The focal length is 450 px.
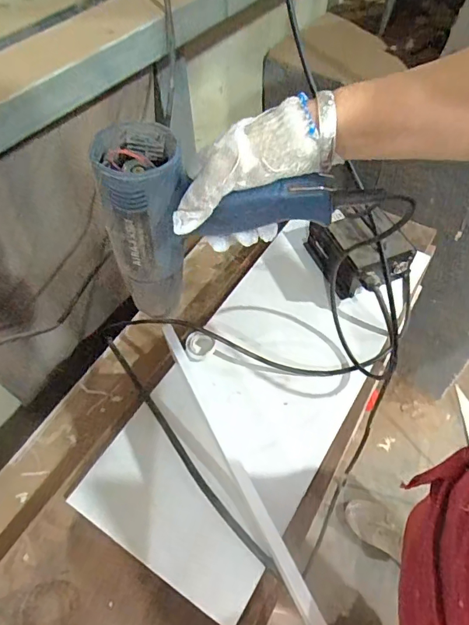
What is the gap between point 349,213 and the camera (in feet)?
1.219

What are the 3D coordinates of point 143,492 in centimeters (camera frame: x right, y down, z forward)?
(-10.5, 20.8, 51.7)

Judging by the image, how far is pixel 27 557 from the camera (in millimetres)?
498

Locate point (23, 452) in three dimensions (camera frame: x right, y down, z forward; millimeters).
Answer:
(-290, 192, 615)

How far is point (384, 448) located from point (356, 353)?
702mm

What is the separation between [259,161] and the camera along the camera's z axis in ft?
1.099

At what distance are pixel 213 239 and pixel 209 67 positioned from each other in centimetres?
52.8

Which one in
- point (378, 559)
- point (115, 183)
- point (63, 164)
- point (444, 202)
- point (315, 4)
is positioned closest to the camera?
point (115, 183)

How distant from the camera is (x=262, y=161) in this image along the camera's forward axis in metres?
0.335

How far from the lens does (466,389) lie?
129.8cm

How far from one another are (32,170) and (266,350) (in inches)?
14.28

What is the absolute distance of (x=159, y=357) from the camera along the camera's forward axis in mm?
690

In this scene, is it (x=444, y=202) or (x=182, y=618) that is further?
(x=444, y=202)

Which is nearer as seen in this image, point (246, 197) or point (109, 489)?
point (246, 197)

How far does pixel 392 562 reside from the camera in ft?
3.429

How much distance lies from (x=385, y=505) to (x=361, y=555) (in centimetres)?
13.1

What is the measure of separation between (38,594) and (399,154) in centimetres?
55.5

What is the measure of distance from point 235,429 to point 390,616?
0.754 meters

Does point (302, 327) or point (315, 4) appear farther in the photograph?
point (315, 4)

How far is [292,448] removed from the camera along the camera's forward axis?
0.543 metres

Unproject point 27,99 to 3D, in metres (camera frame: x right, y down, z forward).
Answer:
(-0.186, -0.192, 0.402)

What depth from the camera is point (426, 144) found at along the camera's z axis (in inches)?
12.71

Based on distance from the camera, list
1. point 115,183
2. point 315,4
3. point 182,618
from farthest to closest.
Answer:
point 315,4 > point 182,618 > point 115,183
